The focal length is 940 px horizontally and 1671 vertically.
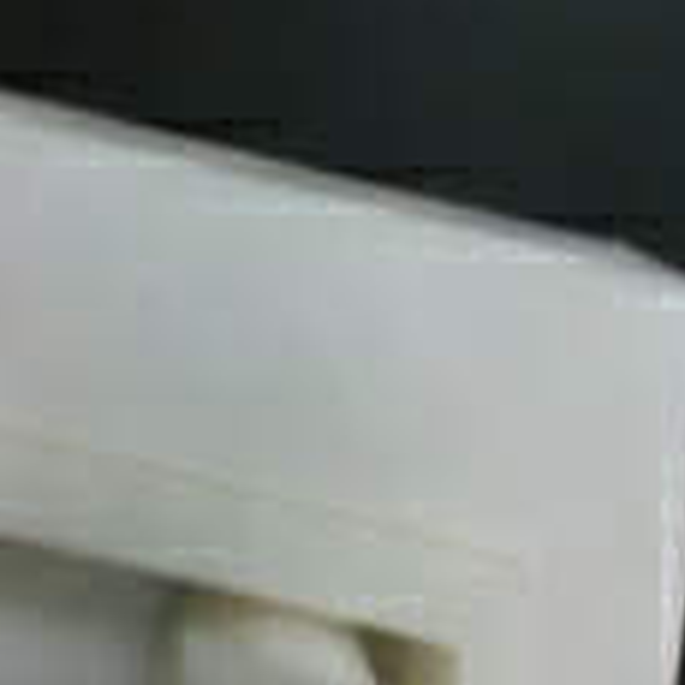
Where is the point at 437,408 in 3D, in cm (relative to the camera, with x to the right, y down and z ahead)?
(1.1, 0.4, 10.8)

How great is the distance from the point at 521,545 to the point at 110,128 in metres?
0.054

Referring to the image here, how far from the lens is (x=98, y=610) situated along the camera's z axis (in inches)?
5.05

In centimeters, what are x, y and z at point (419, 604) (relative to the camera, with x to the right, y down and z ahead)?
(0.9, 1.7, 10.9)

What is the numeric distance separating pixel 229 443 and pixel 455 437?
1.02 inches

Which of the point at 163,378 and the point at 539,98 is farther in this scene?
the point at 539,98

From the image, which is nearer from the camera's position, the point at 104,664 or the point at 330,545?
the point at 330,545

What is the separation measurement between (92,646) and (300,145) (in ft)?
0.162

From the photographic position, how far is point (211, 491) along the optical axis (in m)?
0.104

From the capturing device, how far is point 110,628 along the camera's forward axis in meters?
0.129

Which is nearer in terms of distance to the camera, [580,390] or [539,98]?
[580,390]

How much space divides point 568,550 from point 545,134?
0.130 feet

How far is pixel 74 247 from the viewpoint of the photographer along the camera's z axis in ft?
0.327

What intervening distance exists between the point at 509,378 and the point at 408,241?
1.5 cm

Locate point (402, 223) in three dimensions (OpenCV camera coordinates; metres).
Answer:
(0.007, -0.007, 0.106)

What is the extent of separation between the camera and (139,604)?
0.129 m

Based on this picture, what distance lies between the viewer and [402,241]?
0.348 feet

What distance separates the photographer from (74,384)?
101 mm

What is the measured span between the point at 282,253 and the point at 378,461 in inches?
0.68

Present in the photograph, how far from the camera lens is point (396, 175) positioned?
0.135 metres

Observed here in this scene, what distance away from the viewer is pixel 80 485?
102 millimetres
